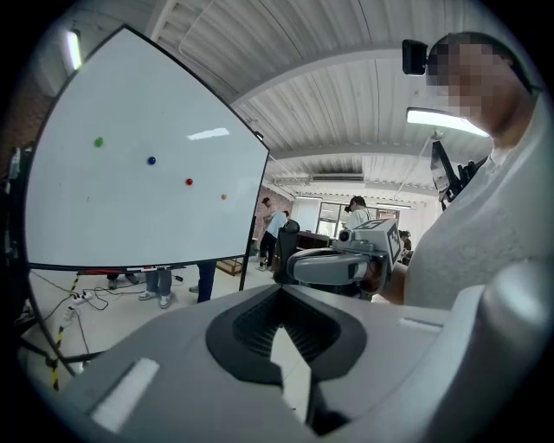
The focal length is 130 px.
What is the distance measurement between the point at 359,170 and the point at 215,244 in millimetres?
3871

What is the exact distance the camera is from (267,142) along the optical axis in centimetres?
288.4

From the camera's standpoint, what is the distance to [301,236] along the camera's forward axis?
232.3 centimetres

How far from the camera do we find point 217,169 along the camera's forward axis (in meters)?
0.66

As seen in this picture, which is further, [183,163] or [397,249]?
[183,163]

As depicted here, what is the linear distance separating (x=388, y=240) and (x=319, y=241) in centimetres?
219.4

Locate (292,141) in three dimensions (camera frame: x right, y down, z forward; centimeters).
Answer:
(30.6, -179.7, 268.1)

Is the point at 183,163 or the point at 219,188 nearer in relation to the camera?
the point at 183,163

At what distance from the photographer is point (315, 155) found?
8.870 ft

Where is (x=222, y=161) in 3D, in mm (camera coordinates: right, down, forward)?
(-319, -342, 679)

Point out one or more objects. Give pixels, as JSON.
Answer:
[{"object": "blue magnet", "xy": [151, 159]}]

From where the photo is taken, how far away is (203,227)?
650mm

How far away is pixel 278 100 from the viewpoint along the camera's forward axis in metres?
1.61

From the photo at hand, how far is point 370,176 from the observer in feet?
10.93

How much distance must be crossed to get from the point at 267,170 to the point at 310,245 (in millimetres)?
3349

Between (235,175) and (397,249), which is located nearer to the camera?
(397,249)

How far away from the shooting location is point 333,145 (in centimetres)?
246.2

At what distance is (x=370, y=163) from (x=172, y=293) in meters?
4.55
